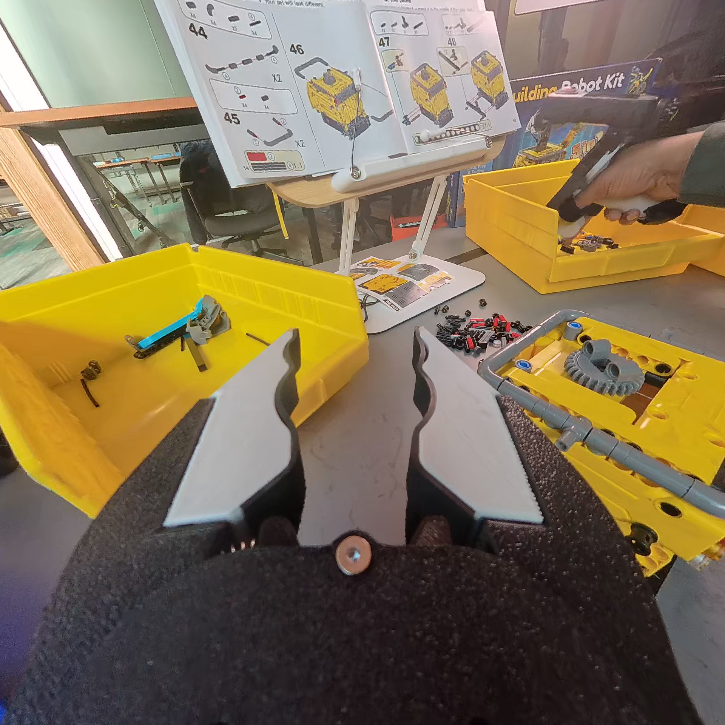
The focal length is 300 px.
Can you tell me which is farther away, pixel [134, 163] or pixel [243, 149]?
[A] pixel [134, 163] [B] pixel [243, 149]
A
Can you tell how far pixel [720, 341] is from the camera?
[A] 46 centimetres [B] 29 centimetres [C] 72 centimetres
B
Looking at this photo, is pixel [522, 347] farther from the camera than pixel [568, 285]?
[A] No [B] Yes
A
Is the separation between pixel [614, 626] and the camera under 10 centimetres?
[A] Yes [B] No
A
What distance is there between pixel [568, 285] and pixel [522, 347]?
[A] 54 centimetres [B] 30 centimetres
B
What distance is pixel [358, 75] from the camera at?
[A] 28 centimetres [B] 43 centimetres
A
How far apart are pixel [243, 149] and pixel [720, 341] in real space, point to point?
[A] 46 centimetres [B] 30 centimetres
A
